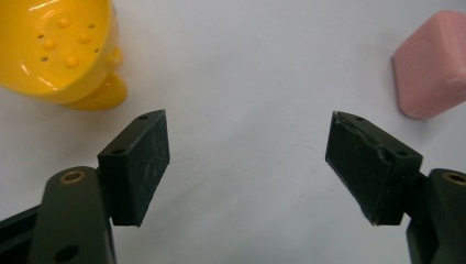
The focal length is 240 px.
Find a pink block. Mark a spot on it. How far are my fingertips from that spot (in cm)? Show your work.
Where the fingertips would meet: at (243, 121), depth ≈ 10.8 cm
Pink block: at (431, 63), depth ≈ 18.1 cm
Forward = object depth - fingertip depth = 18.1 - 10.8 = 7.3 cm
Right of the fingertips ≈ 14.7 cm
Down from the fingertips ≈ -4.8 cm
Distance = √(forward² + right² + down²) = √(7.3² + 14.7² + (-4.8)²) = 17.1 cm
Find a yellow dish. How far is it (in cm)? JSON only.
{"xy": [57, 50], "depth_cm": 15.6}
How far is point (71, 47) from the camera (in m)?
0.159
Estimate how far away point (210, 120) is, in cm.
17.4
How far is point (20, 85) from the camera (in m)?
0.135
